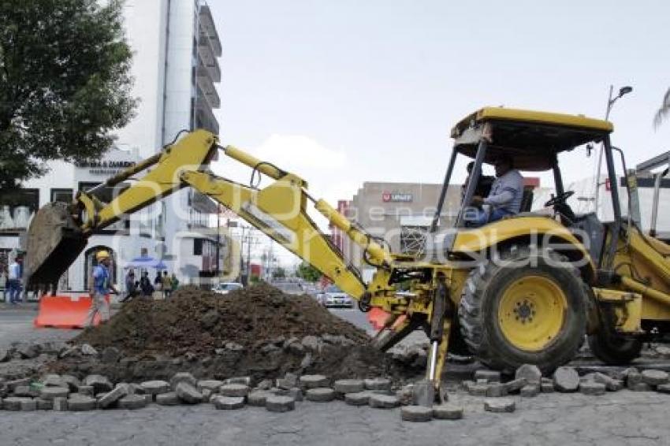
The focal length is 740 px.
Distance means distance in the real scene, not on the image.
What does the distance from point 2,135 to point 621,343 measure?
20.1 meters

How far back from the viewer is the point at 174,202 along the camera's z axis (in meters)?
44.3

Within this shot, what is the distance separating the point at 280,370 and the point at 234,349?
2.89ft

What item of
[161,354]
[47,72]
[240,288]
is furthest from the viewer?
[47,72]

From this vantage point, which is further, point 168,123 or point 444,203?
point 168,123

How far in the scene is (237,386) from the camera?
6.88 m

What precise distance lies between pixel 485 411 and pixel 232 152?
457 cm

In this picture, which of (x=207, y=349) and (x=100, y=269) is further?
(x=100, y=269)

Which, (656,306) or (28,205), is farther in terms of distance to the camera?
(28,205)

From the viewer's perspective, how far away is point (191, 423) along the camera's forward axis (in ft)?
19.6

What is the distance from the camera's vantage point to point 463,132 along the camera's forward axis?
332 inches

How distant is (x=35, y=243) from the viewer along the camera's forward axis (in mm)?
9445

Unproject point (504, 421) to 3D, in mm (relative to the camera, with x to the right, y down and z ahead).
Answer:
(1350, 1583, 5898)

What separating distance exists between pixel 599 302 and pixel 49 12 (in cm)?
2026

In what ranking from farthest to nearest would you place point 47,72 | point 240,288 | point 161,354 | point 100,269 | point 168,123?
point 168,123
point 47,72
point 100,269
point 240,288
point 161,354

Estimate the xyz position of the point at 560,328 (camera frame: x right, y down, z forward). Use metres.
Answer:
(2.28, 1.07, 7.49)

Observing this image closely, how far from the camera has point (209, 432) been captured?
5641 mm

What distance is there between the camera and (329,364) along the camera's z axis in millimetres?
7922

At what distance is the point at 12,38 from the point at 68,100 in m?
2.44

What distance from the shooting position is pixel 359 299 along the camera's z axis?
845 cm

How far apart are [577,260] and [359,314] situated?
20.1 m

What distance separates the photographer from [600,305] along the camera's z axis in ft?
26.0

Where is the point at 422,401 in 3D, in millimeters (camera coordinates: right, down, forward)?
(739, 1515, 6270)
